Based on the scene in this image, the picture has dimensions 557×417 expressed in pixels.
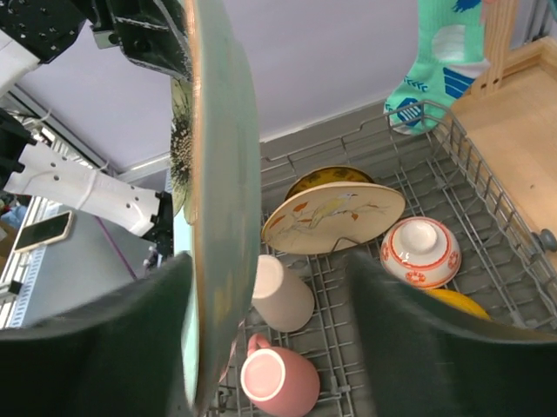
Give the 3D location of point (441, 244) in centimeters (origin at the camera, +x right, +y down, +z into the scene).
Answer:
(22.3, 4.5, 46.2)

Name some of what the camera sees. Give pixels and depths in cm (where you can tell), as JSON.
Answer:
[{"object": "yellow plate", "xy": [335, 178]}, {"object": "teal sock", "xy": [439, 61], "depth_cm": 48.2}, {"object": "red-white bowl", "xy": [421, 251], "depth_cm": 45.9}, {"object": "cream bird-painted plate", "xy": [335, 216], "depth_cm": 49.8}]

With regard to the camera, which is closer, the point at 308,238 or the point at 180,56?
the point at 180,56

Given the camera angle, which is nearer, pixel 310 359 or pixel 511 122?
pixel 310 359

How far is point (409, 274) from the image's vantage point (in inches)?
18.59

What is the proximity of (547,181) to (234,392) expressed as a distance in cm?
57.0

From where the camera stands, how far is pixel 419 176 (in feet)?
1.942

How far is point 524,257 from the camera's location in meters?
0.471

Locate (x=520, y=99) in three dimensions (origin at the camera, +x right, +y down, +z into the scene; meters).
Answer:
(0.428, -0.198, 0.595)

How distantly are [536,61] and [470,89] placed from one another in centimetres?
11.7

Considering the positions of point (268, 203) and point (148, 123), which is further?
point (148, 123)

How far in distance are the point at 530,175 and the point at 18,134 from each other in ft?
2.397

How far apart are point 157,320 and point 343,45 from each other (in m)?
0.717

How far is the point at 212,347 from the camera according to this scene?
0.340ft

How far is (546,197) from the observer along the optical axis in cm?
49.7

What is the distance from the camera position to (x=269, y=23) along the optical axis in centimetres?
62.7

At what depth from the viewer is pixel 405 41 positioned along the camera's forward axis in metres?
0.682

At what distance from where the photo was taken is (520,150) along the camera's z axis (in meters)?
0.549
